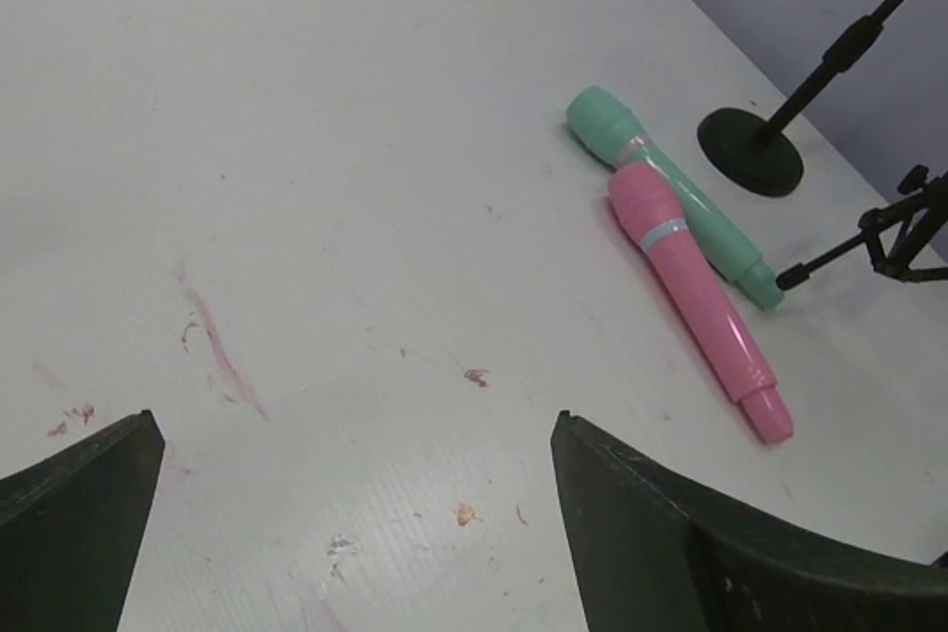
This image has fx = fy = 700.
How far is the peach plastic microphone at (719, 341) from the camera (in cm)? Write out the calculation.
Physical span ≈ 23.7 cm
Endpoints: (624, 167), (775, 442)
Span in the image = √((775 − 624)² + (442 − 167)²) = 314 px
Depth = focal length × physical span / span in the image = 700 × 23.7 / 314 = 52.8 cm
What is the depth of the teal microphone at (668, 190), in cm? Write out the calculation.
Physical span ≈ 23.6 cm
Endpoints: (576, 98), (779, 301)
Span in the image = √((779 − 576)² + (301 − 98)²) = 287 px
Depth = focal length × physical span / span in the image = 700 × 23.6 / 287 = 57.6 cm
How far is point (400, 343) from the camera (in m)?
0.441
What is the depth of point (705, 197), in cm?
56.9
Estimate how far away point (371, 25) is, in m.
0.618
